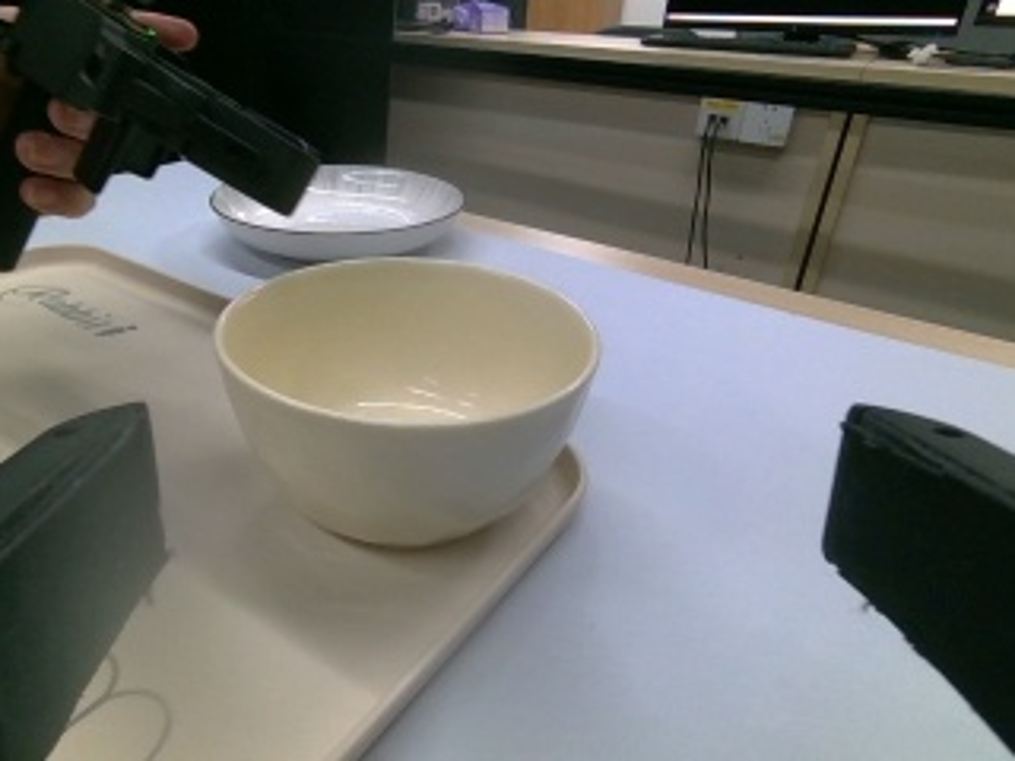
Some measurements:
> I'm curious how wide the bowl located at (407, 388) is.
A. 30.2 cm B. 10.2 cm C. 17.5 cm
B
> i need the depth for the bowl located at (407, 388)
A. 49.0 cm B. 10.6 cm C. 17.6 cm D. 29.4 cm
D
